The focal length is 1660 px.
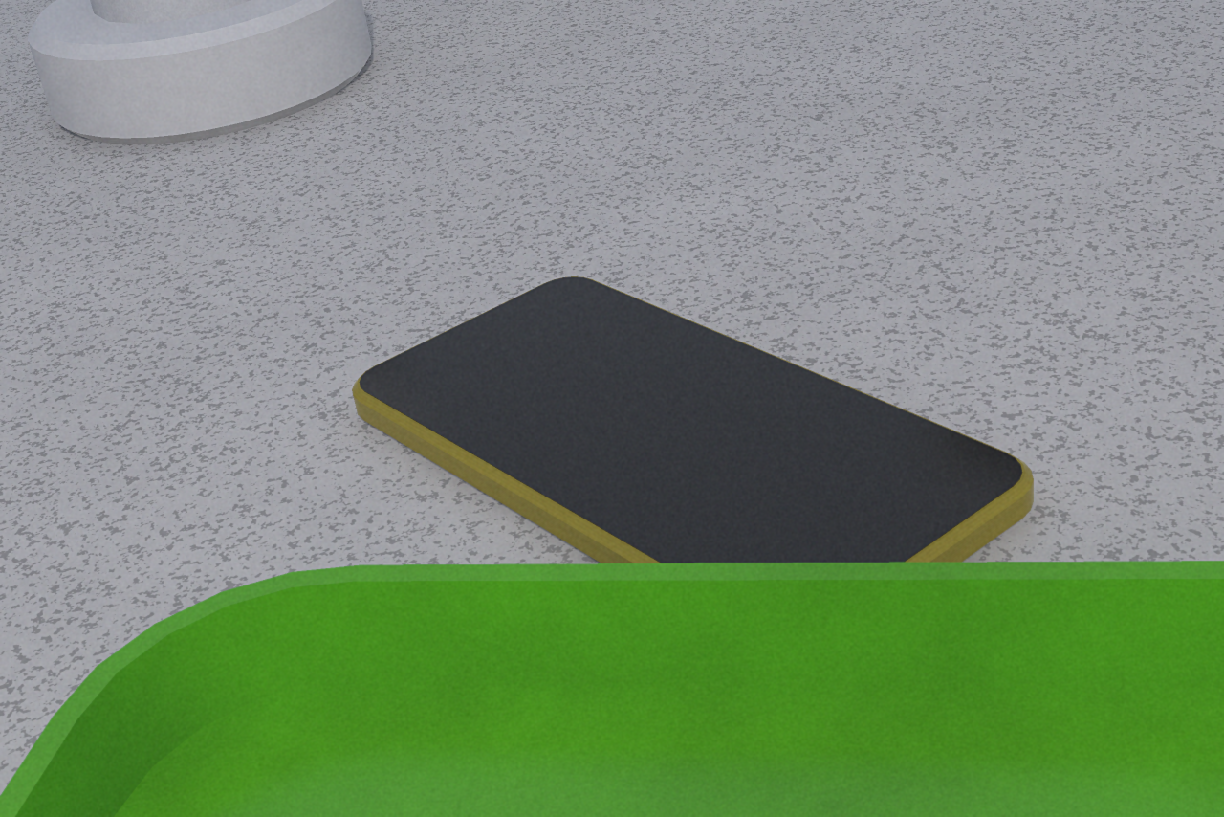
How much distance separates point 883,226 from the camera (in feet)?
1.411

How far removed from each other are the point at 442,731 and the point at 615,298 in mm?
145

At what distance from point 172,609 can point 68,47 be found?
0.289 m

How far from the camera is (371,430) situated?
0.374 m

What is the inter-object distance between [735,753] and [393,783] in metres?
0.056

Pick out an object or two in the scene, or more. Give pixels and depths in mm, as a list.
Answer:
- phone [684,440]: 338 mm

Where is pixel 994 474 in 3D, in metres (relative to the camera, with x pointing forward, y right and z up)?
(0.313, 0.072, -0.013)

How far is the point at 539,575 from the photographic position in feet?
0.912

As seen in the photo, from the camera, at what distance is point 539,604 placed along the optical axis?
0.279 metres

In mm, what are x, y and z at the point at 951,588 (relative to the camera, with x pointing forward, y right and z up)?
(264, 54, -29)

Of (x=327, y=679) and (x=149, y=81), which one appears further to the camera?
(x=149, y=81)

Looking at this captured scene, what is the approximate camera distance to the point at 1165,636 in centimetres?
26.2

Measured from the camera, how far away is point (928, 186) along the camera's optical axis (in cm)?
44.8

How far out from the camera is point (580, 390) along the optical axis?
361 millimetres

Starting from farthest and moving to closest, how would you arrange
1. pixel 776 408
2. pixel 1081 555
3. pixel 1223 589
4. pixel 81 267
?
pixel 81 267, pixel 776 408, pixel 1081 555, pixel 1223 589

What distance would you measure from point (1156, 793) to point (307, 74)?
40.0cm

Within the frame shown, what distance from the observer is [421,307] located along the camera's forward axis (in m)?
0.425

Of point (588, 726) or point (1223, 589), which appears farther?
point (588, 726)
